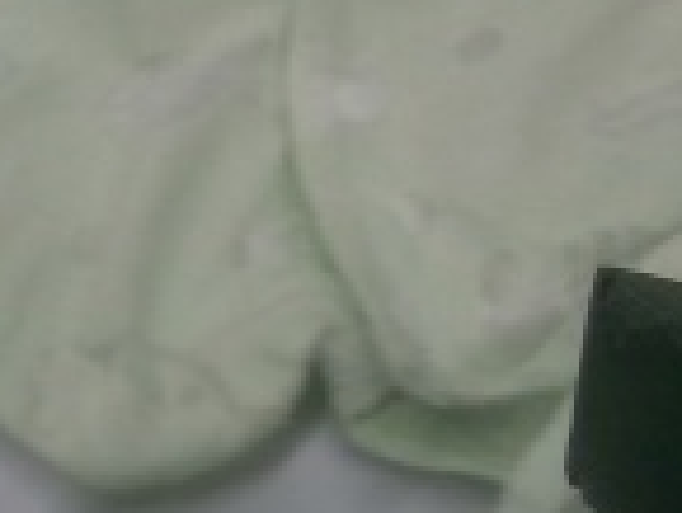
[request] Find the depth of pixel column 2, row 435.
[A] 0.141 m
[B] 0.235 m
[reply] A
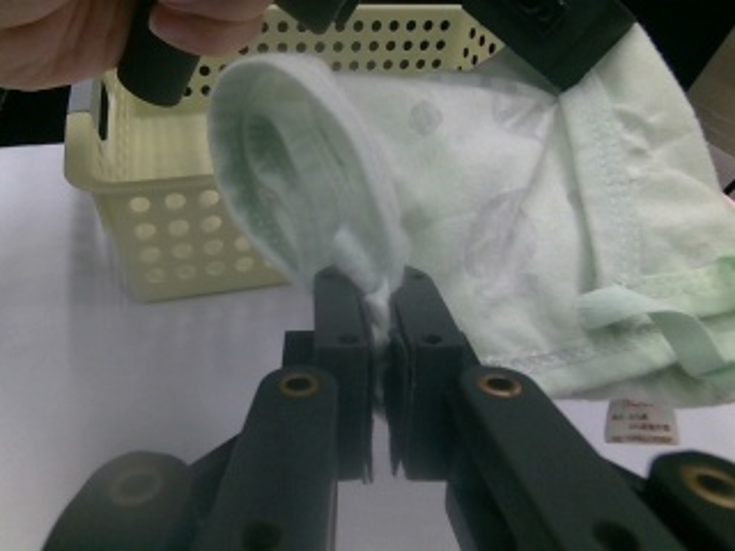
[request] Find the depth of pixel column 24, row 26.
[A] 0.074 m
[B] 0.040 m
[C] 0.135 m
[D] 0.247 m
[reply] C
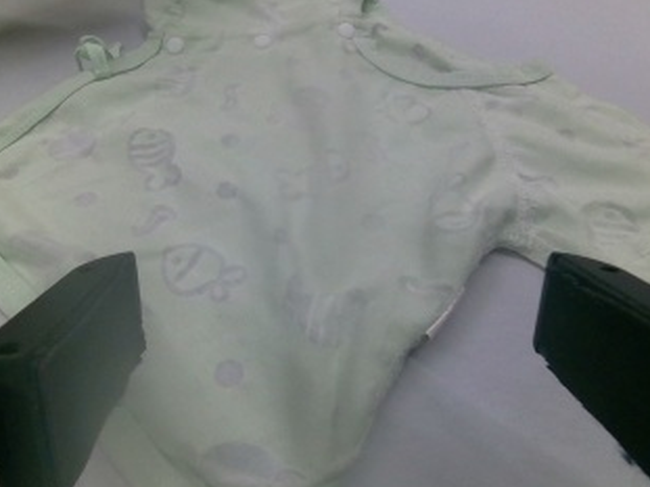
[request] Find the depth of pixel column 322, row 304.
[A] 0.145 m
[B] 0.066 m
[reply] A
